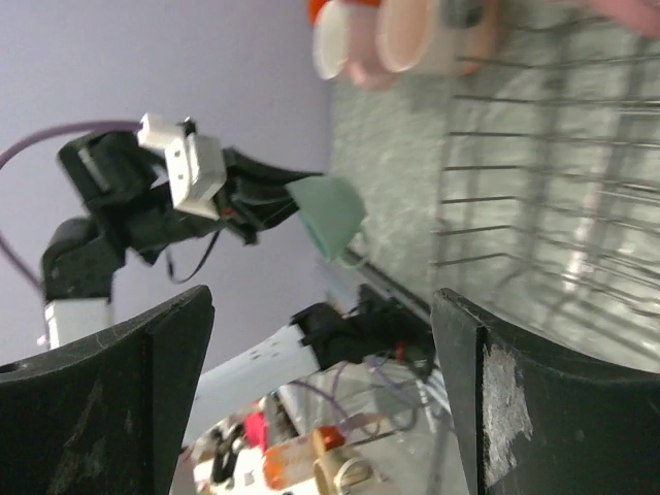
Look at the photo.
If we only count the gripper's forward direction, how far is the dish rack @ [547, 232] from the fingertips?
approximately 6.3 in

Where is the dish rack @ [547, 232] left-right relative to the gripper fingers, and how far?
right: 7.6 in

